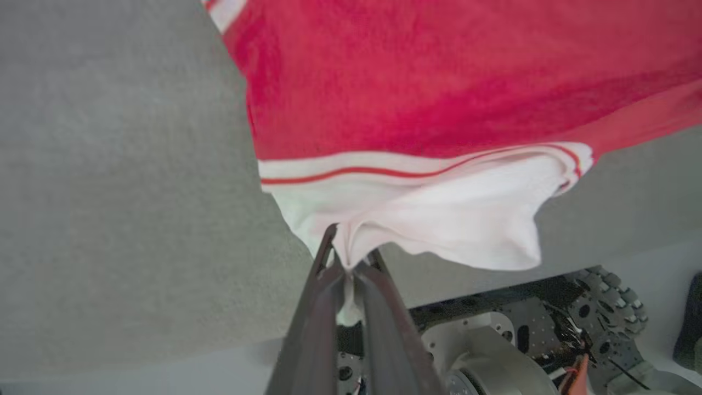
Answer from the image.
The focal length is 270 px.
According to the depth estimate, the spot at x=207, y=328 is 17.3 cm from the camera.
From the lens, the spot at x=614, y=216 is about 17.9 cm away.
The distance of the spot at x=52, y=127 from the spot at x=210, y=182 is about 8.7 cm.
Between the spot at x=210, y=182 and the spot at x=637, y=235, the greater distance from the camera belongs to the spot at x=637, y=235.
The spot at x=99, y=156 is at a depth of 14.0 cm.
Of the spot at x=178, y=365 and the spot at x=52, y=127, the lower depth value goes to the spot at x=52, y=127.
